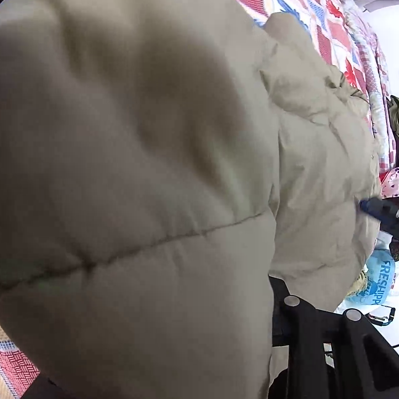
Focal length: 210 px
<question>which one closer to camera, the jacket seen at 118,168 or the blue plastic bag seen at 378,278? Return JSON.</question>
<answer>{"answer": "jacket"}</answer>
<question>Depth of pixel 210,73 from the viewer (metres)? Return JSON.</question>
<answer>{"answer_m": 0.076}</answer>
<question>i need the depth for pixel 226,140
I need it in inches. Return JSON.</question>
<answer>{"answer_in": 3.3}</answer>
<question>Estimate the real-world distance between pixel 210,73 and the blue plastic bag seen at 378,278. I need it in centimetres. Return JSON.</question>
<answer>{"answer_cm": 120.3}</answer>
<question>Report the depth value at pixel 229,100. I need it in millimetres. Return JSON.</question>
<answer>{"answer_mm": 80}</answer>
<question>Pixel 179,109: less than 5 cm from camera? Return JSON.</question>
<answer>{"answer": false}</answer>
